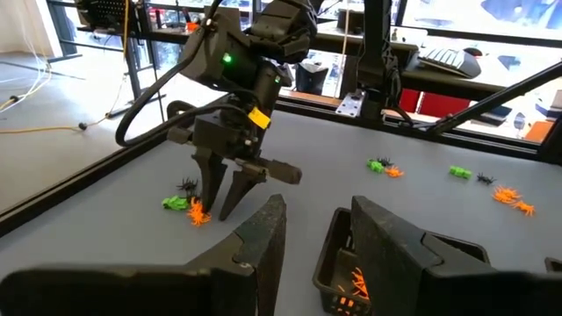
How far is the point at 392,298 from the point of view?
7.0cm

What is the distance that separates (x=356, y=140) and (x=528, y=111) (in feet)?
10.233

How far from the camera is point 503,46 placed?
2.798 metres

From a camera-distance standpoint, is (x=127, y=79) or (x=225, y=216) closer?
(x=225, y=216)

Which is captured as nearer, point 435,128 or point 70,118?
point 435,128

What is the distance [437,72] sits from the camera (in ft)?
3.132

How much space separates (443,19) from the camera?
9.784 feet

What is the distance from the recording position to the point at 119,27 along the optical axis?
2048mm

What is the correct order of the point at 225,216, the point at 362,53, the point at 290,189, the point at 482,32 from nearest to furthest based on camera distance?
the point at 225,216 → the point at 290,189 → the point at 362,53 → the point at 482,32

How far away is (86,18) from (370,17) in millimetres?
2448

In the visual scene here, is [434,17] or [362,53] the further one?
[434,17]

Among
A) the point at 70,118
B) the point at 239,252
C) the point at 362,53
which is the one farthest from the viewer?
the point at 70,118

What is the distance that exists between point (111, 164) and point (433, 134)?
0.634 meters

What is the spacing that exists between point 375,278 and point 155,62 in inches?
140.22

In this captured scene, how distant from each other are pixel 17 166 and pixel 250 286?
2.504m

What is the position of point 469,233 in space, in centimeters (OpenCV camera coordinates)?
(25.6, 10.0, 38.8)

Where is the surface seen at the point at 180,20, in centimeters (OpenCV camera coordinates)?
(-90.5, -123.1, 248.0)

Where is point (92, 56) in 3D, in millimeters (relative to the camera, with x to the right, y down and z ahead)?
(-2540, -1386, 3745)

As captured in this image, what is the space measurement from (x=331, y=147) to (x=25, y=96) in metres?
3.553

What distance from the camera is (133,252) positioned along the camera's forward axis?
32.3 centimetres

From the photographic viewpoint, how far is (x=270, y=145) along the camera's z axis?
0.567m

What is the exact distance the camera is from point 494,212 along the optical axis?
0.429 meters

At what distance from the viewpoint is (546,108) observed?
2557mm
